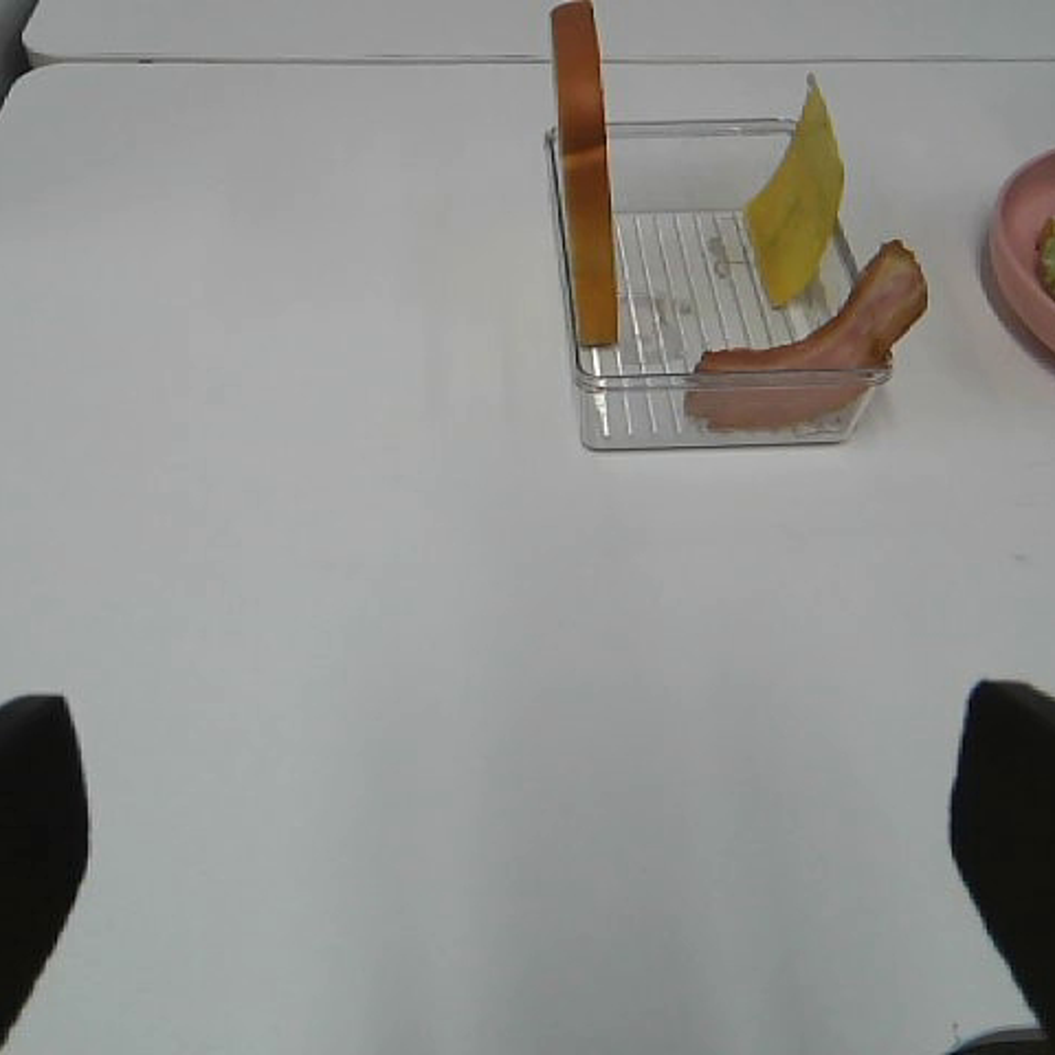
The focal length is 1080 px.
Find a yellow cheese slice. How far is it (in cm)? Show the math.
Position in the image: (794, 209)
Edge pixels: (763, 285), (830, 118)
Apparent size = √((830 - 763)² + (285 - 118)²) = 180 px
True size ≈ 8.5 cm
Depth = focal length · true size / apparent size = 1080 · 8.5 / 180 = 51.0 cm
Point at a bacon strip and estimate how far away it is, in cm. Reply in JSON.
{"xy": [886, 302], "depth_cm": 45.1}
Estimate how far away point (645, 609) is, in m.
0.43
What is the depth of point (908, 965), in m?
0.34
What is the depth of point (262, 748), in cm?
38.8
